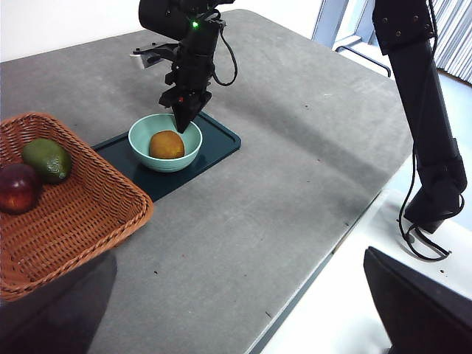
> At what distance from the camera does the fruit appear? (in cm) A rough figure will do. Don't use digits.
Fifty-six centimetres.
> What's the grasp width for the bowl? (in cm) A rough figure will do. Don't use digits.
Twelve centimetres.
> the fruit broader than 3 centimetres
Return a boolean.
True
